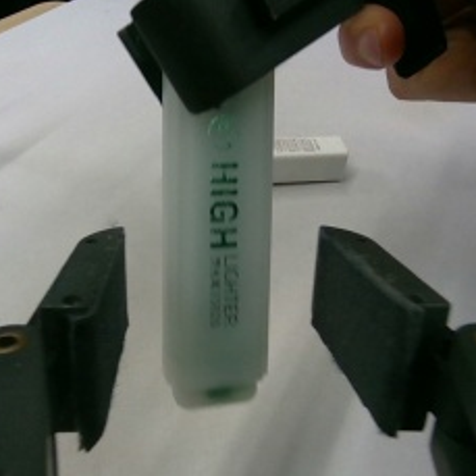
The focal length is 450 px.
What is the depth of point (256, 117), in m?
0.094
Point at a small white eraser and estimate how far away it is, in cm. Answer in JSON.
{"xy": [308, 156], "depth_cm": 24.1}
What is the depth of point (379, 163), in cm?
26.6
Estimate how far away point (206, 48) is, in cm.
8.2
